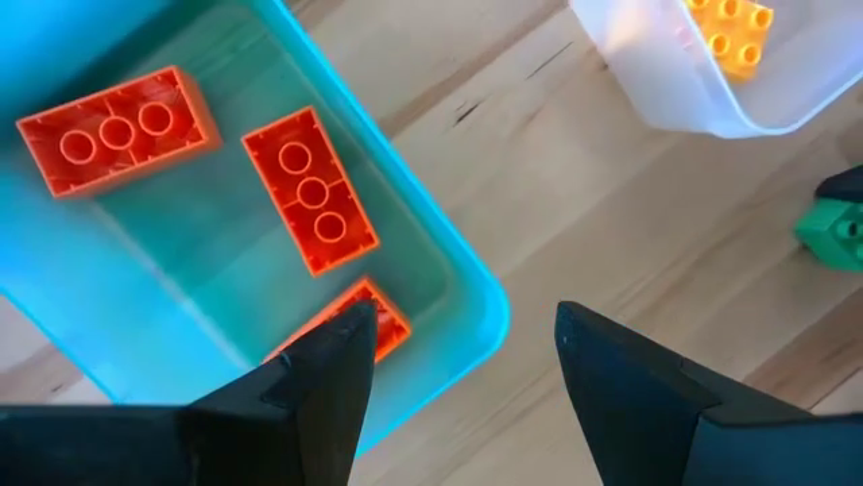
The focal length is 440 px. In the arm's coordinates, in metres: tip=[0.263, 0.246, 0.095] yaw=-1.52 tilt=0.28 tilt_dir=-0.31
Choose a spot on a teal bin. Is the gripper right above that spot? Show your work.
Teal bin: at (464, 292)
Spot straight below the gripper: (434, 266)
Offset right in the picture ≈ 0.014 m
Offset up in the picture ≈ -0.013 m
Picture right, in the arm's axes = (cos(yaw), sin(yaw)) = (cos(-1.52), sin(-1.52)) = (0.051, -0.999)
Picture up, in the arm's axes = (-sin(yaw), cos(yaw)) = (0.999, 0.051)
Move = offset right × picture right + offset up × picture up = 0.014 × (0.051, -0.999) + (-0.013) × (0.999, 0.051) = (-0.012, -0.015) m
Target = tip + move = (0.263, 0.246) + (-0.012, -0.015) = (0.251, 0.231) m
Length of the move = √((-0.012)² + (-0.015)²) = 0.019 m
Lined up (within 0.02 m)? 0.019 < 0.02, so yes
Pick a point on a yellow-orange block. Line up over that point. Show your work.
Yellow-orange block: at (730, 27)
Spot straight below the gripper: (434, 266)
Offset right in the picture ≈ 0.133 m
Offset up in the picture ≈ 0.109 m
Picture right, in the arm's axes = (cos(yaw), sin(yaw)) = (cos(-1.52), sin(-1.52)) = (0.051, -0.999)
Picture up, in the arm's axes = (-sin(yaw), cos(yaw)) = (0.999, 0.051)
Move = offset right × picture right + offset up × picture up = 0.133 × (0.051, -0.999) + 0.109 × (0.999, 0.051) = (0.116, -0.127) m
Target = tip + move = (0.263, 0.246) + (0.116, -0.127) = (0.379, 0.119) m
Length of the move = √(0.116² + (-0.127)²) = 0.172 m
Lined up before moving (within 0.02 m)? 0.172 ≥ 0.02, so no
